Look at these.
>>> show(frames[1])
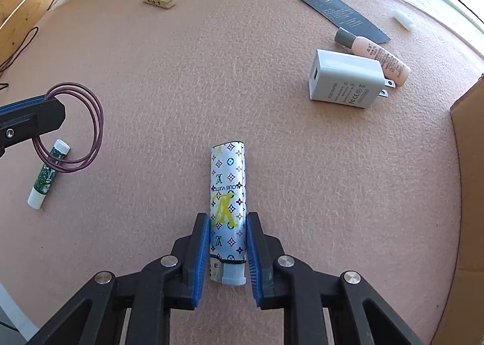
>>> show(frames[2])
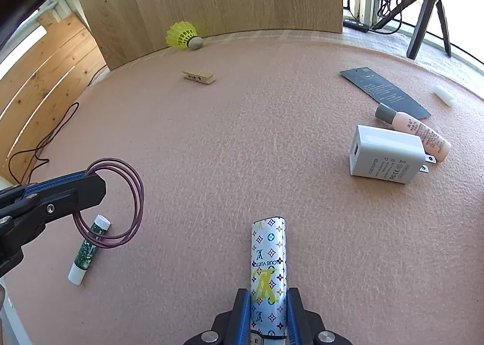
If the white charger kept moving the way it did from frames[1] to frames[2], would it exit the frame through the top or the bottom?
the bottom
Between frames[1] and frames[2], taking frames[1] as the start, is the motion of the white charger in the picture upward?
no
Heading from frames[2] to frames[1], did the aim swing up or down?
down
